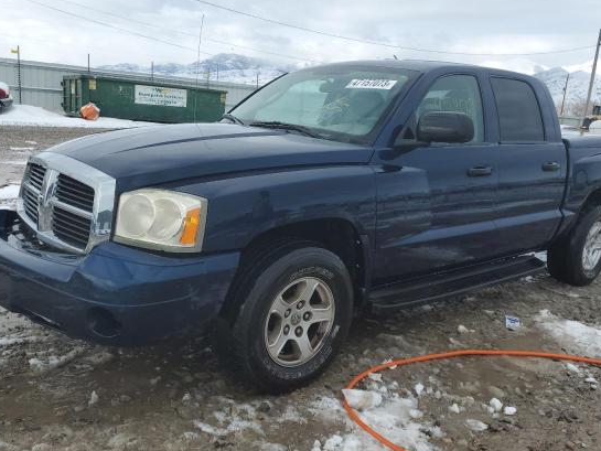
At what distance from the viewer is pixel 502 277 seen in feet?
13.7

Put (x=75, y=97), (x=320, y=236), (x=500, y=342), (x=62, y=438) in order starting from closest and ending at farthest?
(x=62, y=438) → (x=320, y=236) → (x=500, y=342) → (x=75, y=97)

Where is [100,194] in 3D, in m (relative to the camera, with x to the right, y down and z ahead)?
(-0.88, -0.14, 2.57)

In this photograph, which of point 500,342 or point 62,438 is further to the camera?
point 500,342

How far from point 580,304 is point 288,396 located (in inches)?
120

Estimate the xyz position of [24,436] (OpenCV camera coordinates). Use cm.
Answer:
(-120, 92, 254)

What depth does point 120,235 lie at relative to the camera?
8.35 ft

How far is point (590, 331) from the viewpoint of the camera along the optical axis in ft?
14.1

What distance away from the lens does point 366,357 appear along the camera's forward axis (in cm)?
355

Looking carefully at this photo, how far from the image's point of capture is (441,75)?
3766 mm

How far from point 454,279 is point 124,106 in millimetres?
21281

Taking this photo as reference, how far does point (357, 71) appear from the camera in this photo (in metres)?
3.93

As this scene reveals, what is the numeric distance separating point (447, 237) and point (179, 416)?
193 centimetres

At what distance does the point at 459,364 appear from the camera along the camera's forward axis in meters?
3.59

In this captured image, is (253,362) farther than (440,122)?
No

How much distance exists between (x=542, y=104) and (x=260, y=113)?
2.27 metres

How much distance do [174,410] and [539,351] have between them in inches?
96.8

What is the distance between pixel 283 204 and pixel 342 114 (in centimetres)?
105

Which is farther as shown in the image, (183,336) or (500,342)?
(500,342)

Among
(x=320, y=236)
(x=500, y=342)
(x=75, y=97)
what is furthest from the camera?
(x=75, y=97)

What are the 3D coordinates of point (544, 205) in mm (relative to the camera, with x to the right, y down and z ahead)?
(1881, -153, 4493)

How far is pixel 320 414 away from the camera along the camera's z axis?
2.89 metres

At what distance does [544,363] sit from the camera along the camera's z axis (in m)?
3.71
